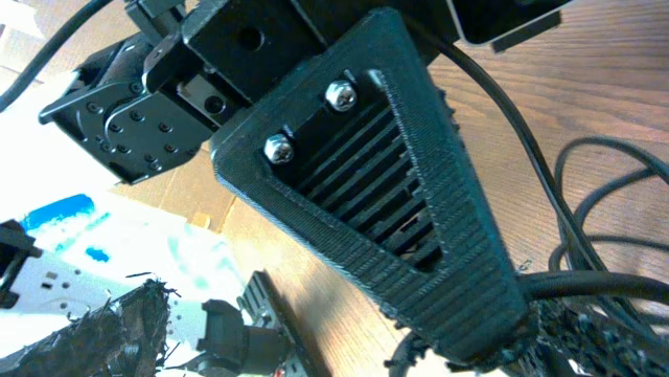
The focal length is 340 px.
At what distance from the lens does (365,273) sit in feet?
0.220

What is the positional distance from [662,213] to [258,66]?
0.298 m

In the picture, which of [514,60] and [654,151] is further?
[514,60]

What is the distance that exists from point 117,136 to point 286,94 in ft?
0.399

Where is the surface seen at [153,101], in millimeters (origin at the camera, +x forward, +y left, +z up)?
(156, 83, 40)

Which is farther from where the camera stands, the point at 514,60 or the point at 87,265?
the point at 87,265

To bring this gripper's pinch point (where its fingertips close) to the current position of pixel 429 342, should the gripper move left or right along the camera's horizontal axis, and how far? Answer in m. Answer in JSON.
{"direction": "right", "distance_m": 0.017}

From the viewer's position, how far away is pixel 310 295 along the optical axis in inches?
20.98

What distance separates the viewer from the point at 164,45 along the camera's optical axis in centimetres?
9.2

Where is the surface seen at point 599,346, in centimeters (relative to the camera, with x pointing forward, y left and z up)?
(6.2, -4.9, -2.9)

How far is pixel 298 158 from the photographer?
0.087m

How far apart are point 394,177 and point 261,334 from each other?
18.63 inches

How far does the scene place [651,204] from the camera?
0.801 ft

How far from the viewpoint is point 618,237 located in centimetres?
25.3

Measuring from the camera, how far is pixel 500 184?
0.345 metres

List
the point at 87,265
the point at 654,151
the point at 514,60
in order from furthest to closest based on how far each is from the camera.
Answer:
1. the point at 87,265
2. the point at 514,60
3. the point at 654,151

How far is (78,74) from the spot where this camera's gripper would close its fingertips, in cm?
16.4

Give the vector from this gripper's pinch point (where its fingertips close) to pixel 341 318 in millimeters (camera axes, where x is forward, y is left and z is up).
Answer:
(365, -13, -144)

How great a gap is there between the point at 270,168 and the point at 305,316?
48.7 centimetres

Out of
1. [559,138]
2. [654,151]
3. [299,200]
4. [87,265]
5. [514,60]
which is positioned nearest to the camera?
[299,200]

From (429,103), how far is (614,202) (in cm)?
27.7

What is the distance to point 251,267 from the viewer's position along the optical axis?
0.748 meters

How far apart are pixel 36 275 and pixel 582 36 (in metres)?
0.562

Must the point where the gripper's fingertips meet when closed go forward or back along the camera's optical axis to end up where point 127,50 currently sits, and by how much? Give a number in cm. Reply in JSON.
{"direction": "forward", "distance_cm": 7.8}

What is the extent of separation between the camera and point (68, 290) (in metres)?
0.314

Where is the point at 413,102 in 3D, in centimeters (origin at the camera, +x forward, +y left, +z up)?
(7.3, -1.8, 1.8)

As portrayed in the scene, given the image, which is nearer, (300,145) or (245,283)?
(300,145)
